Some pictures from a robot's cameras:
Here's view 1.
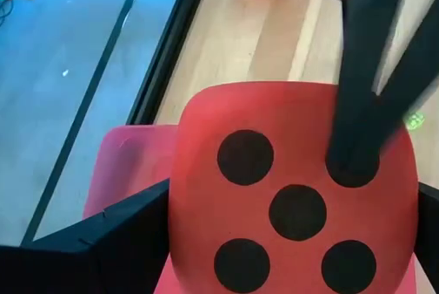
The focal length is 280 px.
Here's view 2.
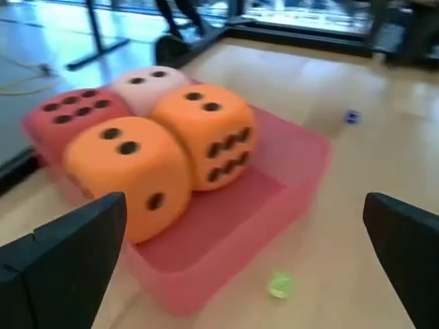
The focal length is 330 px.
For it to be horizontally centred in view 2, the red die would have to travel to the right.
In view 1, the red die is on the right.
